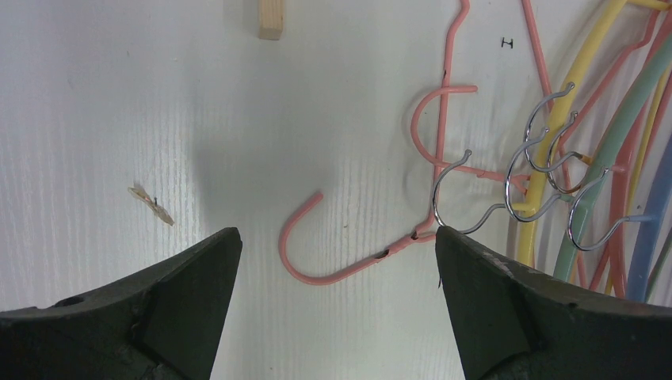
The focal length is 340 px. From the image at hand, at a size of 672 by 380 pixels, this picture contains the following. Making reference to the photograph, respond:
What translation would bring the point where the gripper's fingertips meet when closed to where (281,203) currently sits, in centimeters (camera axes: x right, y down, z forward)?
(-3.5, -1.1, 6.2)

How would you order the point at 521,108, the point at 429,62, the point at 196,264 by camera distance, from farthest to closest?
1. the point at 521,108
2. the point at 429,62
3. the point at 196,264

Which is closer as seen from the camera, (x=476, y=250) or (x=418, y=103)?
(x=476, y=250)

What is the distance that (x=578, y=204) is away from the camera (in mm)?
229

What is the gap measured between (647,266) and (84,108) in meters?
0.400

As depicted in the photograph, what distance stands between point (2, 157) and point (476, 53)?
0.911 feet

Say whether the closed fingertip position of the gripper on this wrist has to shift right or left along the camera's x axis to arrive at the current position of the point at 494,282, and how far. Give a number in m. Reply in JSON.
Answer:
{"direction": "right", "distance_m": 0.044}

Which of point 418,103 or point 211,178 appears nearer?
point 211,178

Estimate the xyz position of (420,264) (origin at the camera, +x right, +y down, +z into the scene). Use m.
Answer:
(0.056, 0.052, 0.243)

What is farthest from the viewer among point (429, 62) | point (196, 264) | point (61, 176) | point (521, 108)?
point (521, 108)

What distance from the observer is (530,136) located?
24.7 cm

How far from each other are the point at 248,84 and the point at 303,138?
1.71 inches

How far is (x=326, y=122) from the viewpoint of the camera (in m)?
0.210

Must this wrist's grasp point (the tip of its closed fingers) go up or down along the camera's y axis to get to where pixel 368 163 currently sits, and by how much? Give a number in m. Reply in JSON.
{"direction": "up", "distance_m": 0.036}

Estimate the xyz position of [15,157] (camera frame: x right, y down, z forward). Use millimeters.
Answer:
(-167, -17, 174)

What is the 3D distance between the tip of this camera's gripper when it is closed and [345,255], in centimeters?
8.3

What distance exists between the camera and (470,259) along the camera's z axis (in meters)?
0.110

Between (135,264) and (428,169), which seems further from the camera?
(428,169)

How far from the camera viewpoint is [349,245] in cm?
22.8

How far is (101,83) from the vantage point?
0.581 ft

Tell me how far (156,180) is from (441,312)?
21.3 centimetres

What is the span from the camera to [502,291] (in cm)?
8.8

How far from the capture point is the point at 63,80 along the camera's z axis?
6.80 inches

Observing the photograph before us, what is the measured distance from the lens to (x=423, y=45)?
0.711 feet

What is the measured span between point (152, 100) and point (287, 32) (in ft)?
0.274

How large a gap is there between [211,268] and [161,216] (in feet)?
0.330

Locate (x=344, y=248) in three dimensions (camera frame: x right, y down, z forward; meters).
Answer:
(0.002, 0.038, 0.227)
